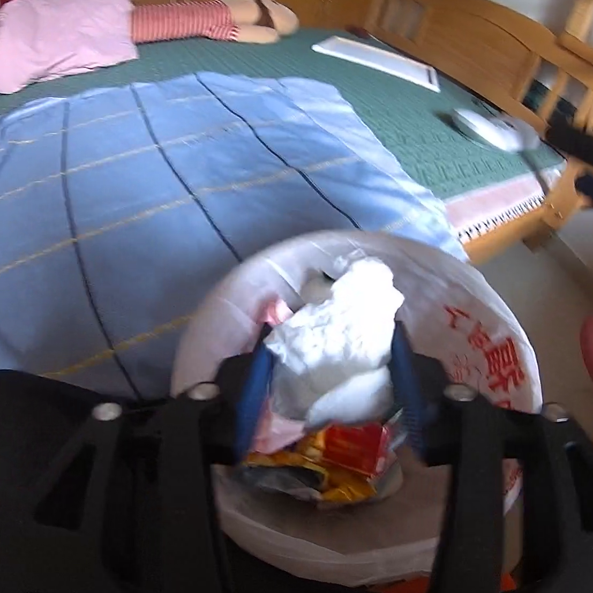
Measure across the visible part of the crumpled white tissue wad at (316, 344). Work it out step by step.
Physical span ≈ 4.1 cm
Edges: (269, 349), (392, 337)
Apparent span = √((392 - 269)² + (349 - 337)²) = 124 px
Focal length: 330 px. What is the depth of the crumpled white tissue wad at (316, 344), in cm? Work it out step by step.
Distance from the camera = focal length · physical span / apparent span = 330 · 4.1 / 124 = 10.9 cm
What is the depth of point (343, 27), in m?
1.61
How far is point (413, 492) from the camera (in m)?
0.28
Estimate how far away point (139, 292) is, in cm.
29.0
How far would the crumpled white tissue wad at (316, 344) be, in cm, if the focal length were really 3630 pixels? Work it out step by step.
Distance from the camera = focal length · physical span / apparent span = 3630 · 4.1 / 124 = 120.0 cm
